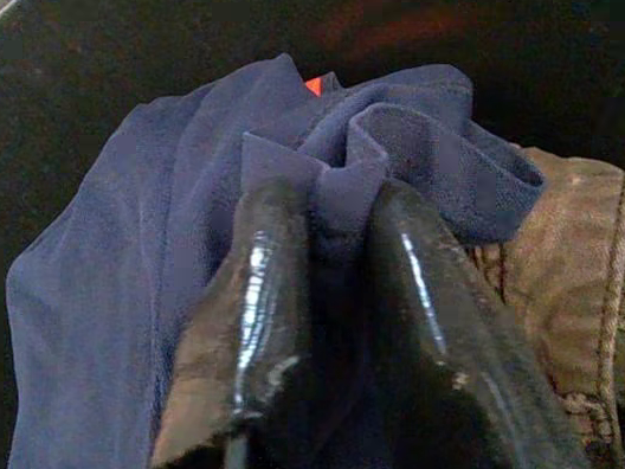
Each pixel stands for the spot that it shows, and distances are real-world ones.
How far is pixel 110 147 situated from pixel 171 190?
62 mm

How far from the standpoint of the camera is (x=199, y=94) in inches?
7.09

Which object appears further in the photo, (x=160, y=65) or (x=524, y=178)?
(x=160, y=65)

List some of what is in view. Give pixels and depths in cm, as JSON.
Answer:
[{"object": "navy garment", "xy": [182, 243], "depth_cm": 10.7}]

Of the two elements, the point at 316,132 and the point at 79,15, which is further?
the point at 79,15

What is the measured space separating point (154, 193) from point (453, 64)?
0.365 feet

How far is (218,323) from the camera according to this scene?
0.198 ft

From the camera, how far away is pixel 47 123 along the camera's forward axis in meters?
0.194

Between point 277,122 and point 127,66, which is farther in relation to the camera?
point 127,66

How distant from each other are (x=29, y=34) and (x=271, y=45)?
9.1 cm

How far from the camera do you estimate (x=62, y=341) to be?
15.2 centimetres

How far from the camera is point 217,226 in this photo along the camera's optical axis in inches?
4.00

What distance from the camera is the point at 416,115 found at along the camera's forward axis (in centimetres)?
10.3

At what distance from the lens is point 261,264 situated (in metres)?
0.065

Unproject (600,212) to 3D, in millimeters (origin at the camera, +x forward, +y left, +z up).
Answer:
(136, -80, 6)

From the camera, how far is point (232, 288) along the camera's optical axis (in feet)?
0.206

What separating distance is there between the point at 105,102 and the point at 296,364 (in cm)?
17.4

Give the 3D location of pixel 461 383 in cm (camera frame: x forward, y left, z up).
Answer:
(5.7, -1.7, -1.7)
